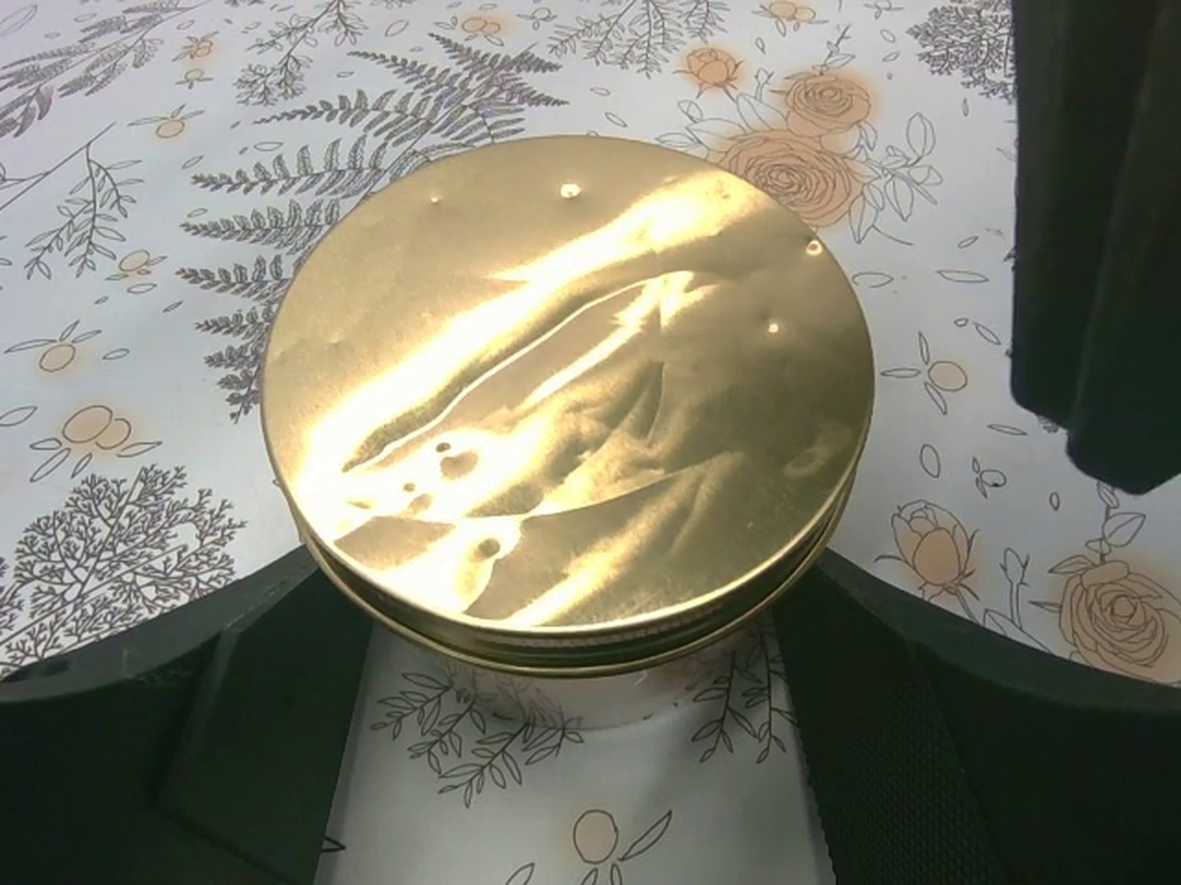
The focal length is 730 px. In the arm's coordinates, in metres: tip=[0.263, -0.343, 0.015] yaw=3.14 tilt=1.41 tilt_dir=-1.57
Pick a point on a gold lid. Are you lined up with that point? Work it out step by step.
Gold lid: pixel (567, 378)
Where the gripper would land, going straight down: (569, 536)
Error right in the picture ≈ -0.001 m
Error up in the picture ≈ -0.005 m (measured parallel to the ground, though from here the point appears above the landing spot)
Picture right, in the arm's axes = (cos(yaw), sin(yaw)) = (cos(3.14), sin(3.14)) = (-1.000, 0.002)
Picture up, in the arm's axes = (-sin(yaw), cos(yaw)) = (-0.002, -1.000)
Move = error right × picture right + error up × picture up = -0.001 × (-1.000, 0.002) + (-0.005) × (-0.002, -1.000) = (0.001, 0.005) m
New position = tip + move = (0.263, -0.343) + (0.001, 0.005) = (0.264, -0.338) m
Distance to move = √(0.001² + 0.005²) = 0.005 m
Lined up (within 0.02 m)? 0.005 < 0.02, so yes
